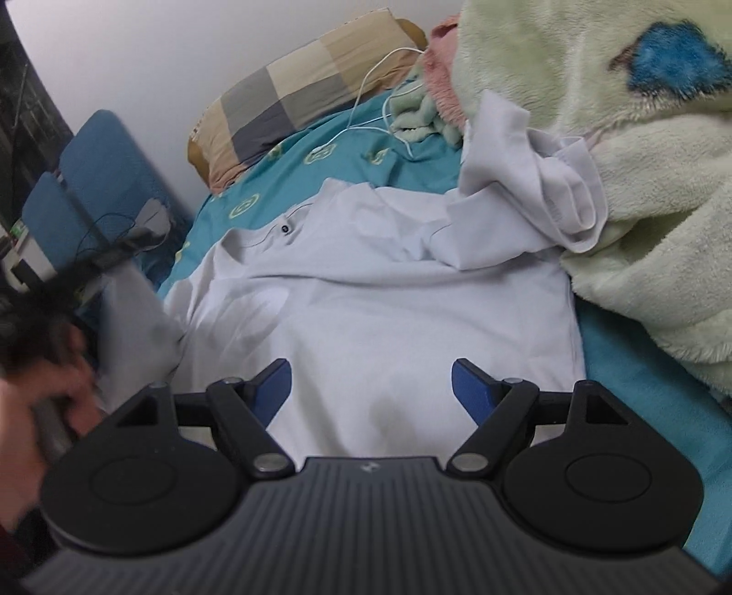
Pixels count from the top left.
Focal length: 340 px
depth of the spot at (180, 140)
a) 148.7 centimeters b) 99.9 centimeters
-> b
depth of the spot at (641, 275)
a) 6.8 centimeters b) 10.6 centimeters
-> b
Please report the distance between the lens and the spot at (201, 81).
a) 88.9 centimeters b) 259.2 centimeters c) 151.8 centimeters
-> a
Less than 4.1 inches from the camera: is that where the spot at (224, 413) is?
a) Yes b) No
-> a
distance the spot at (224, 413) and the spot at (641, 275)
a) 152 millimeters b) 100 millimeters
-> a
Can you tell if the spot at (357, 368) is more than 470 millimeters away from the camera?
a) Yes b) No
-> b
